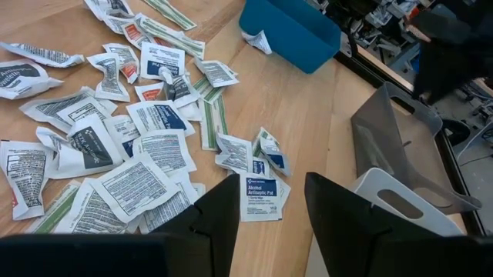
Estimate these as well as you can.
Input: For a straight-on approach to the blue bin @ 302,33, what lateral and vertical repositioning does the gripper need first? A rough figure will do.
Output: right: 79 millimetres, up: 77 millimetres
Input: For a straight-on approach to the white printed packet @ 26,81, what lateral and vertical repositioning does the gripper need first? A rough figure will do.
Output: left: 200 millimetres, up: 29 millimetres
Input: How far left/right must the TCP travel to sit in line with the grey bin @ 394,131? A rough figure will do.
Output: right: 184 millimetres
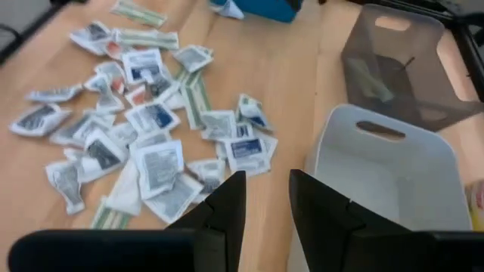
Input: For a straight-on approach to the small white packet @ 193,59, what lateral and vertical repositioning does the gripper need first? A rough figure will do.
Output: left: 85 millimetres, up: 37 millimetres
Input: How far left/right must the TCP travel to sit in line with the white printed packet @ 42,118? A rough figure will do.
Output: left: 243 millimetres
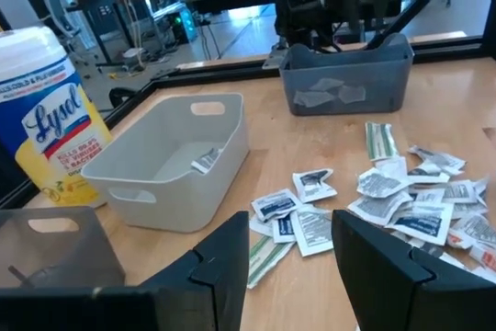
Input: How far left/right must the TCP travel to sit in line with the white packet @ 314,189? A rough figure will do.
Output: right: 50 millimetres
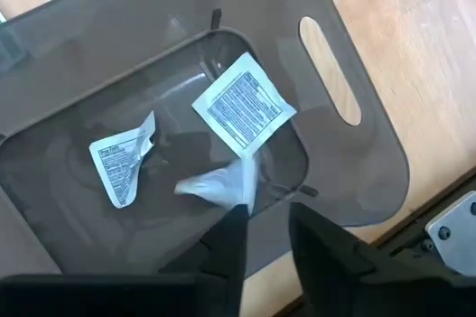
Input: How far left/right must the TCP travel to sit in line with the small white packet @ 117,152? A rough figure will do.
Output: left: 85 millimetres
